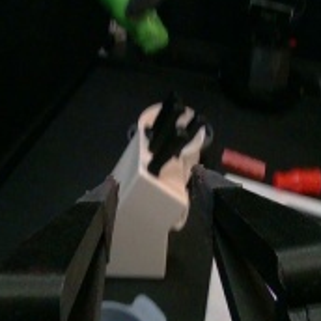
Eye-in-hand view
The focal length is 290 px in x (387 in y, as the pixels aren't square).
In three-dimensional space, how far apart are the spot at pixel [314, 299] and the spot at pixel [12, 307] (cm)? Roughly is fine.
7

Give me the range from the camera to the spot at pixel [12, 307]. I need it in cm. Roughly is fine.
7

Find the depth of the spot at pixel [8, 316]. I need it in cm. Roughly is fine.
7

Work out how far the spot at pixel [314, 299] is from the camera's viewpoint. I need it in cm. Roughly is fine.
7

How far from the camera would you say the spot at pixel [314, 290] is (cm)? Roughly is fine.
7

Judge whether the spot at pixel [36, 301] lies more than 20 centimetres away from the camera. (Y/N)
N

